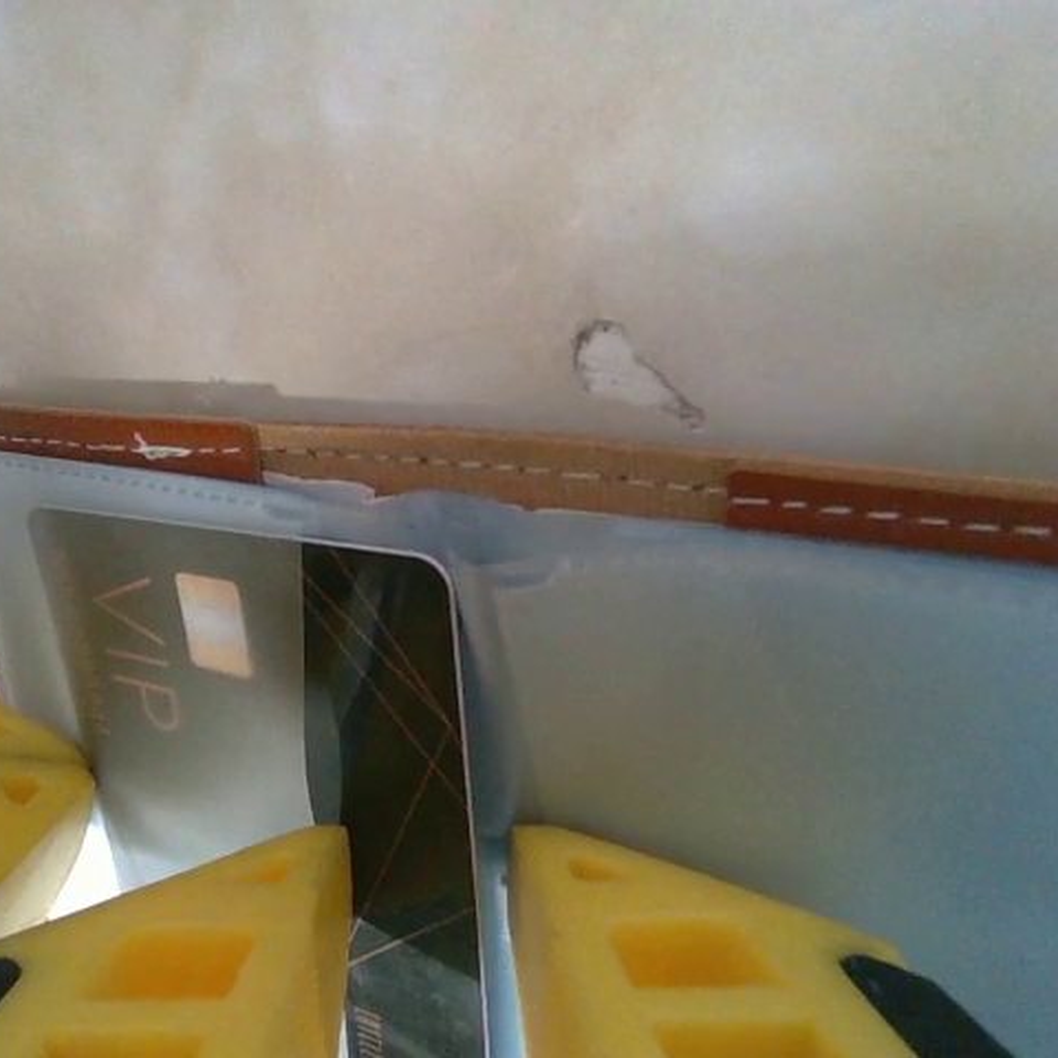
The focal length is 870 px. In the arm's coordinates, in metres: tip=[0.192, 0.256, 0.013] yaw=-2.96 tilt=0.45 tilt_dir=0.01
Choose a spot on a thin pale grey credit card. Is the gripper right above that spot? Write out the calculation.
Thin pale grey credit card: at (267, 688)
Where the gripper would land: (433, 866)
Offset right in the picture ≈ -0.019 m
Offset up in the picture ≈ 0.018 m
Picture right, in the arm's axes = (cos(yaw), sin(yaw)) = (cos(-2.96), sin(-2.96)) = (-0.984, -0.181)
Picture up, in the arm's axes = (-sin(yaw), cos(yaw)) = (0.181, -0.984)
Move = offset right × picture right + offset up × picture up = -0.019 × (-0.984, -0.181) + 0.018 × (0.181, -0.984) = (0.022, -0.014) m
Goal = tip + move = (0.192, 0.256) + (0.022, -0.014) = (0.214, 0.242) m
Length of the move = √(0.022² + (-0.014)²) = 0.026 m
Lined up (within 0.02 m)? 0.026 ≥ 0.02, so no
